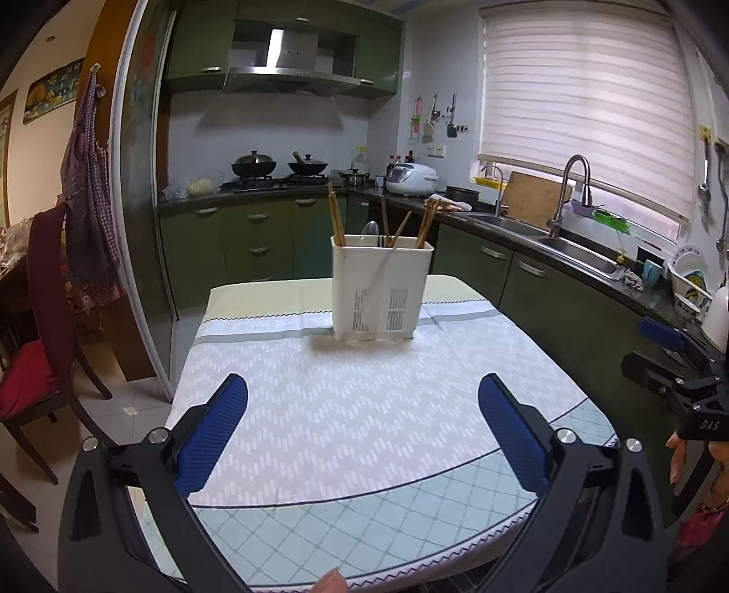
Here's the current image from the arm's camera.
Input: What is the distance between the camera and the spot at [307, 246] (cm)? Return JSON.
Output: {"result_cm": 192.3}
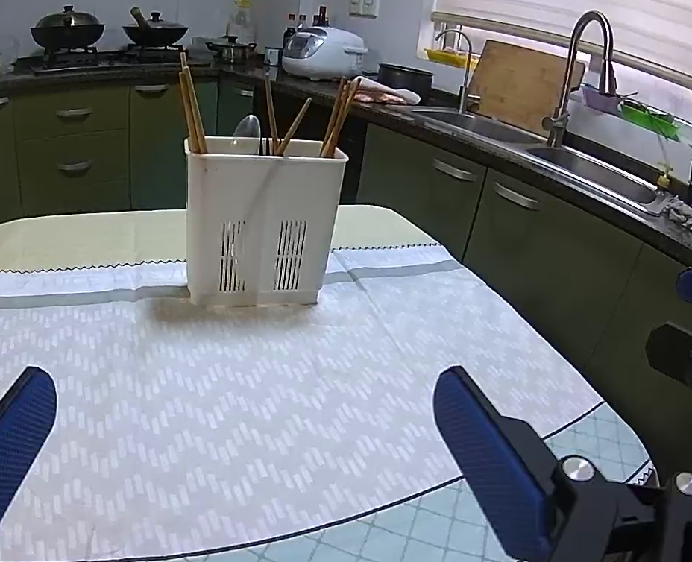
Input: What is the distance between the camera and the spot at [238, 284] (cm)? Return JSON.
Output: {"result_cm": 43.9}
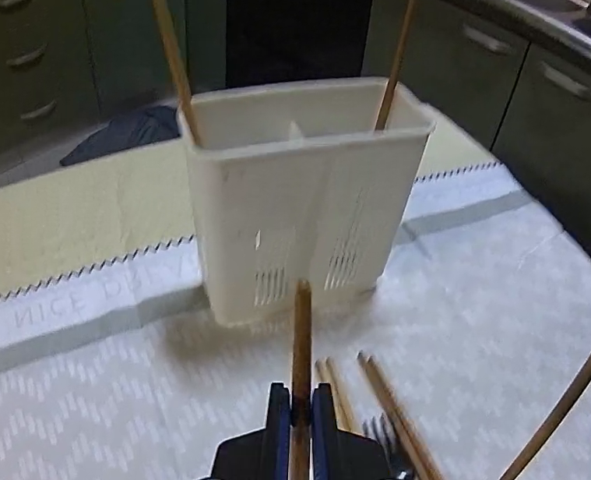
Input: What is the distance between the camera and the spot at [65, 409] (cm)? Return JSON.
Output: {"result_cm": 29.3}
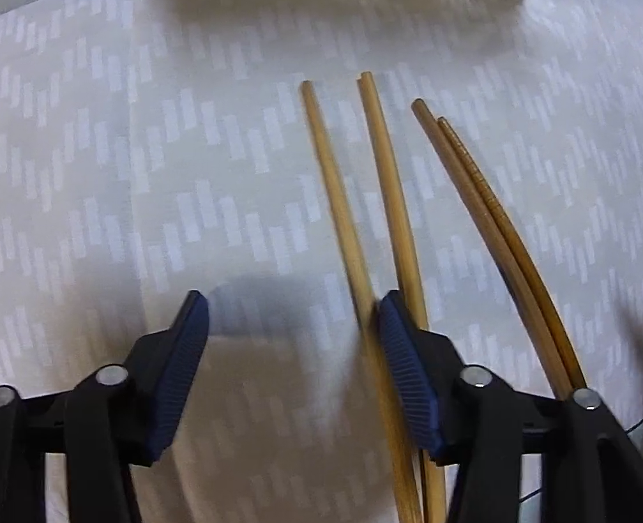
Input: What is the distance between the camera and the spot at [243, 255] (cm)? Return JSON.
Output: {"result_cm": 13.0}
